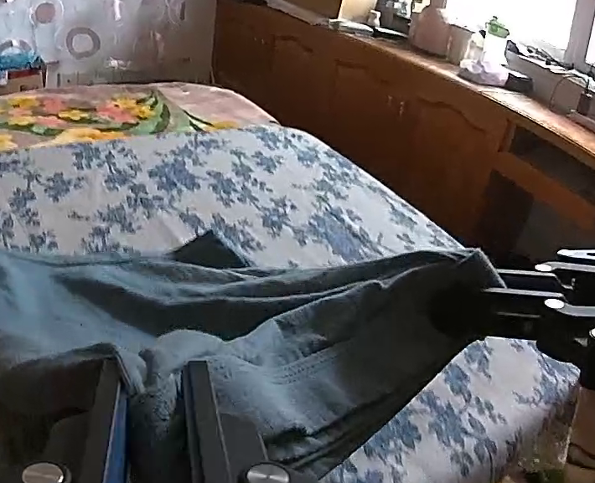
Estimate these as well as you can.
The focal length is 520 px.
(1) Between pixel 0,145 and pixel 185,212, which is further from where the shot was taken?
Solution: Pixel 0,145.
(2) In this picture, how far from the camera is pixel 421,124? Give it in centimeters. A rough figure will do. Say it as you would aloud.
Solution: One hundred fifty-seven centimetres.
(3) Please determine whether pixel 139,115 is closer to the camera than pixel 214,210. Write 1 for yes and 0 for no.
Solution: 0
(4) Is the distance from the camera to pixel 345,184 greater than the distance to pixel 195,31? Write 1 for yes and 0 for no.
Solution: 0
